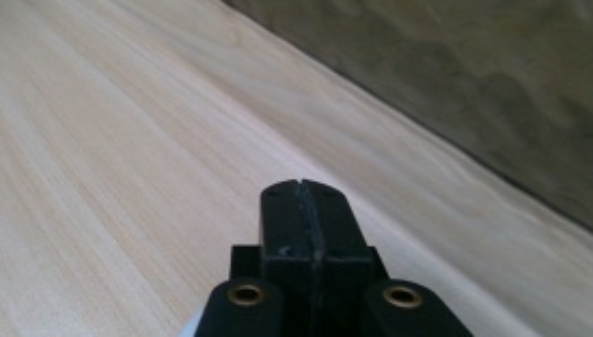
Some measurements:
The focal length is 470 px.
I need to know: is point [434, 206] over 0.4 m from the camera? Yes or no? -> No.
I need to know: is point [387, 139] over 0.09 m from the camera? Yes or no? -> Yes.
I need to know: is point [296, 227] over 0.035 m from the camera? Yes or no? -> Yes.
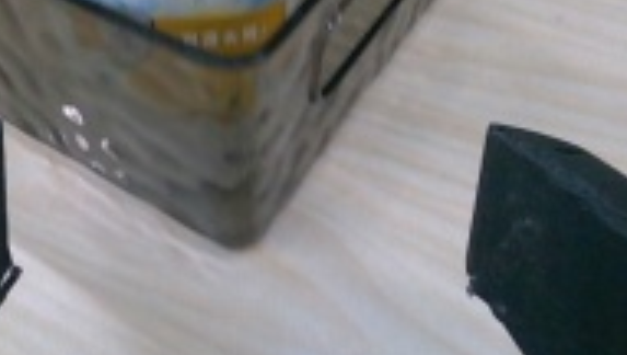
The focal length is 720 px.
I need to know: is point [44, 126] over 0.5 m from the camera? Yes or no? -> No.
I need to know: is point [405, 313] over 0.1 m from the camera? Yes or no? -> Yes.
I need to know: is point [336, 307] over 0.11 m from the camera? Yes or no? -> Yes.
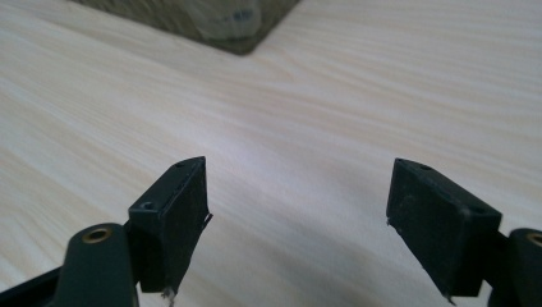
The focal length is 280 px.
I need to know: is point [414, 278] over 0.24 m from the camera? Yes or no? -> No.
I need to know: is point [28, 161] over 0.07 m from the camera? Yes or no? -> Yes.
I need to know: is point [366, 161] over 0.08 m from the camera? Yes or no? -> Yes.
